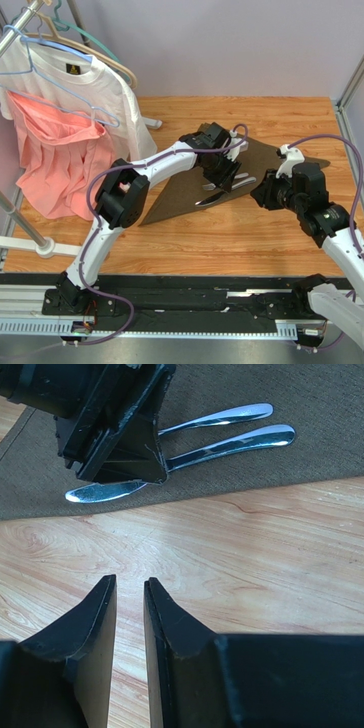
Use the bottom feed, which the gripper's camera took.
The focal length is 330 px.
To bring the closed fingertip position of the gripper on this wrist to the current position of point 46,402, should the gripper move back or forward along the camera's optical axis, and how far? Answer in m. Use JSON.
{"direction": "forward", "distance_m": 0.039}

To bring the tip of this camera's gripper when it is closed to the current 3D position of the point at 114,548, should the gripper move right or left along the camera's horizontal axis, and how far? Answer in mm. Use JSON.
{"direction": "left", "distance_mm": 44}

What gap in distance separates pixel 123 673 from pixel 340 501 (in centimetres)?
24.5

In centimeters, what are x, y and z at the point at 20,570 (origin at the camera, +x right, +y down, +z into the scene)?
(-18.4, 2.8, 34.7)

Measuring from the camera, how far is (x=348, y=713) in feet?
0.106

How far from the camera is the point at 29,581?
1.125 ft

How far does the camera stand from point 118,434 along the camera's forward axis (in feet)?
0.665

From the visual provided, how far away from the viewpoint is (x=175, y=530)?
312mm

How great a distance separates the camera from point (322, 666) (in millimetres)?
35

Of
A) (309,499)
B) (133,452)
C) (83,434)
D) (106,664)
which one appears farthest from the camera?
(309,499)

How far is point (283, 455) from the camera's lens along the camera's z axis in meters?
0.290

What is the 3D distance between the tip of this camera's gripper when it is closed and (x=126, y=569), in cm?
17.5

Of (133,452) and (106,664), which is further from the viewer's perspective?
(133,452)

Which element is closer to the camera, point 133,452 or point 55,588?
point 133,452

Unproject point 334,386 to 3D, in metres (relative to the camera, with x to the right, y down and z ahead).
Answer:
(0.124, -0.132, 0.290)

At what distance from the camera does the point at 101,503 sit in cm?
32.6

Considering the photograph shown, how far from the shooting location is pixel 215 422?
30.2 cm

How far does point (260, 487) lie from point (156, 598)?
207mm

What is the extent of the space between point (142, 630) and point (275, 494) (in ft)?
0.568

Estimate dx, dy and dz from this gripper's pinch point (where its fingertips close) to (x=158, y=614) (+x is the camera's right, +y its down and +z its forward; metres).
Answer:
(0.017, 0.004, -0.050)

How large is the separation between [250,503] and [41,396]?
0.628ft

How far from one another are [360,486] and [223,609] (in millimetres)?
148

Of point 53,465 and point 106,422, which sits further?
point 53,465

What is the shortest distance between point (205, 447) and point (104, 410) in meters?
0.124

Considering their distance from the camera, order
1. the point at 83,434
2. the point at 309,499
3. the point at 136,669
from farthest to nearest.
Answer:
1. the point at 136,669
2. the point at 309,499
3. the point at 83,434

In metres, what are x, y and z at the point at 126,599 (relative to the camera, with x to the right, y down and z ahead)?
(-0.056, 0.053, 0.318)

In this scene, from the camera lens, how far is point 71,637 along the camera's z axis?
76 millimetres
